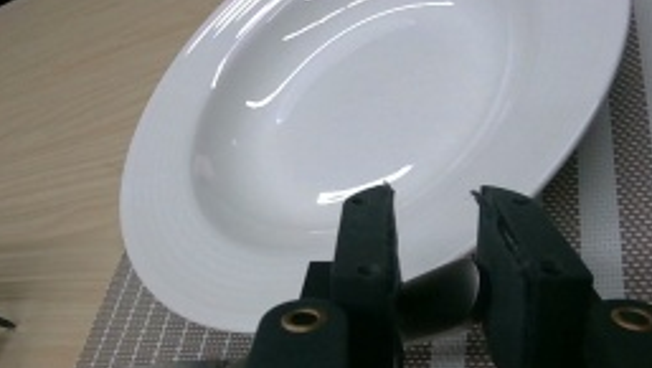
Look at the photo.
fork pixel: Not found.
